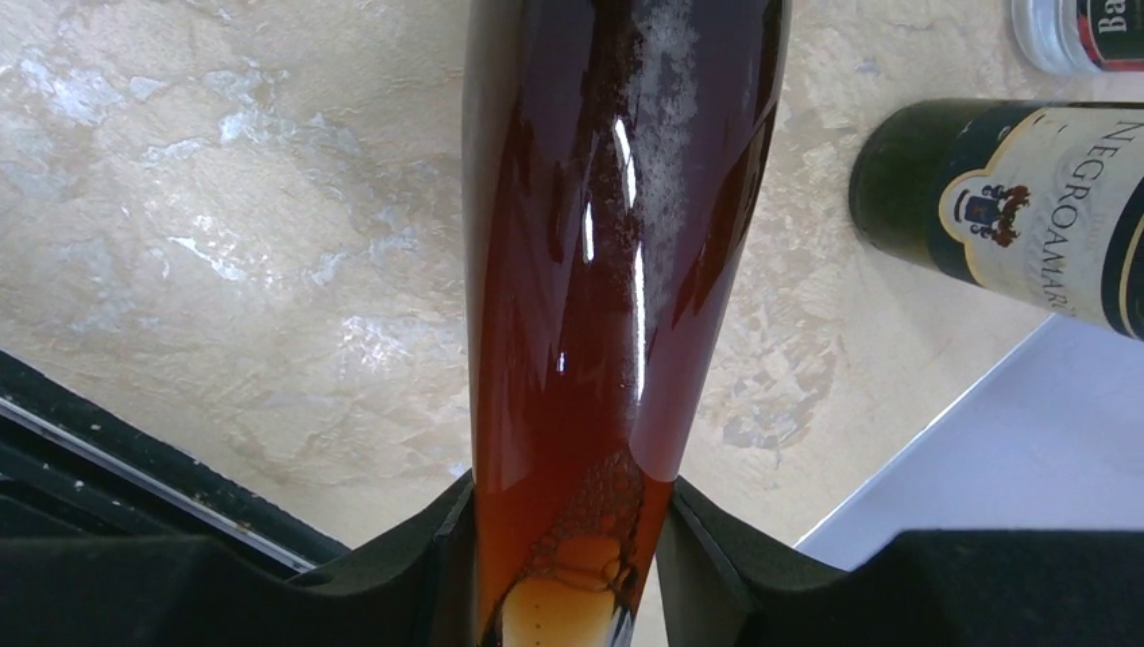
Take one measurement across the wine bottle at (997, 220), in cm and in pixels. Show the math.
Physical span ≈ 7.3 cm
Edge pixels: (996, 292), (1001, 102)
Span in the image = √((1001 − 996)² + (292 − 102)²) = 190 px
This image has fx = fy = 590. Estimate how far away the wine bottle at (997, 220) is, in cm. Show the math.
Depth = focal length × physical span / span in the image = 590 × 7.3 / 190 = 22.7 cm
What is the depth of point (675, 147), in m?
0.083
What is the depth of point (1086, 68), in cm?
26.0
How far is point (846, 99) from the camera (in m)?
0.260
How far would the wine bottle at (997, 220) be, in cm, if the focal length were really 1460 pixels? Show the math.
Depth = focal length × physical span / span in the image = 1460 × 7.3 / 190 = 56.1 cm
